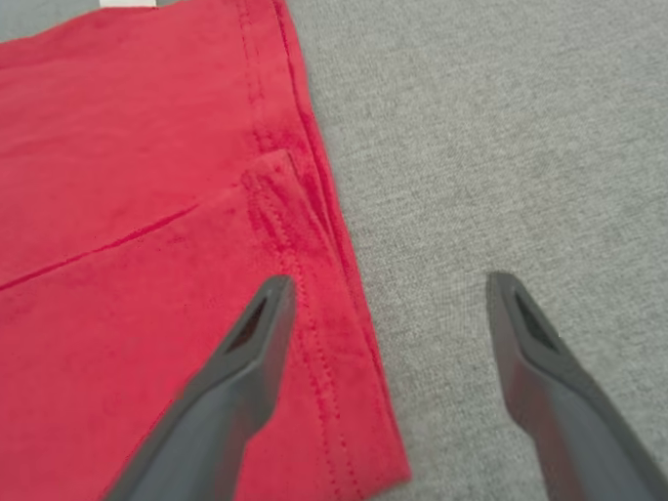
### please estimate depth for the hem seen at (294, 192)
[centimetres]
~15.5cm.

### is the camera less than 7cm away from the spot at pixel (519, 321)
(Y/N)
N.

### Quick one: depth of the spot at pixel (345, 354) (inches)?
~5.2in.

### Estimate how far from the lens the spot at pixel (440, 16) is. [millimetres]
~206mm.

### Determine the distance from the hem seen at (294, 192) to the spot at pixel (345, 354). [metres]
~0.054m.

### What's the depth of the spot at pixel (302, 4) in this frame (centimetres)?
~22.9cm.

